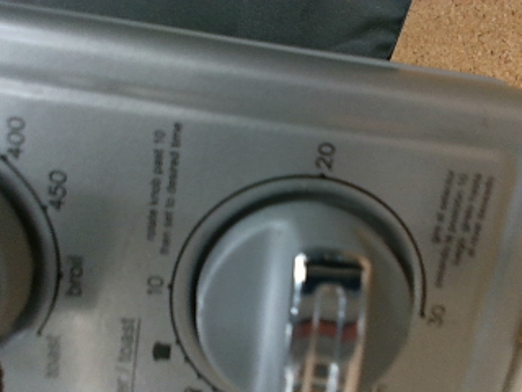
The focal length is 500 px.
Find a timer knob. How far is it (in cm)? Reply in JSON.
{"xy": [304, 289], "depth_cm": 6.4}
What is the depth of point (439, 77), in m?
0.08
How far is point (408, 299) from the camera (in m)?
0.08
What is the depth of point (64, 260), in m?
0.08
